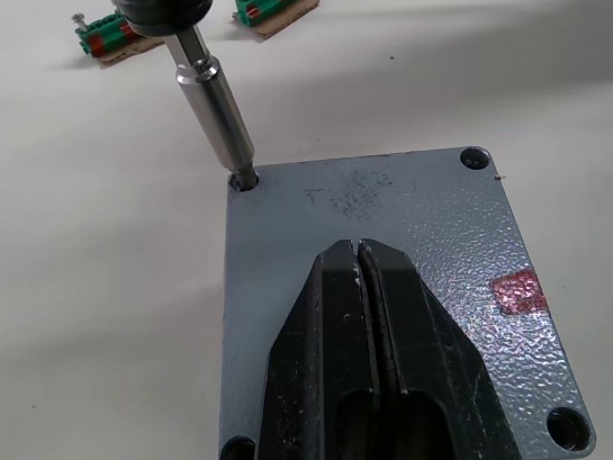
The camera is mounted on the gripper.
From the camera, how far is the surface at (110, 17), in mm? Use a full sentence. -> Seen from the camera, the surface at (110, 17) lies at a depth of 234 millimeters.
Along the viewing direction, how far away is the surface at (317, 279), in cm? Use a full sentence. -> Looking through the camera, the surface at (317, 279) is about 8.6 centimeters away.
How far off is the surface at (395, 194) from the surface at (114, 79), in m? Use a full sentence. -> From the surface at (114, 79) to the surface at (395, 194) it is 0.186 meters.
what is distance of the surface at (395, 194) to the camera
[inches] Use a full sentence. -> The depth of the surface at (395, 194) is 4.4 inches.
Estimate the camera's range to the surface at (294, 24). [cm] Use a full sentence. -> The depth of the surface at (294, 24) is 24.4 centimeters.
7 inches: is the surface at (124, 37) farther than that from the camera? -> Yes.
